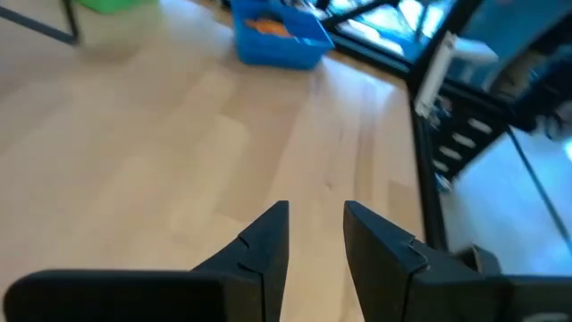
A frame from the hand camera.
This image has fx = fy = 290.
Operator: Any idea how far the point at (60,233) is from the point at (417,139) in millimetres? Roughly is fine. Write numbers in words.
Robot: Four hundred seventy millimetres.
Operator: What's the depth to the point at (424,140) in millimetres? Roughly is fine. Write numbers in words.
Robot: Four hundred sixty-nine millimetres.
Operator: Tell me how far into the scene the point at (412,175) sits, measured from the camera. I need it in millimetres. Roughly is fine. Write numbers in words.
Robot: Four hundred six millimetres.
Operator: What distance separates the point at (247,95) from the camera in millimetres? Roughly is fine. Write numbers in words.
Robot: Four hundred eight millimetres.
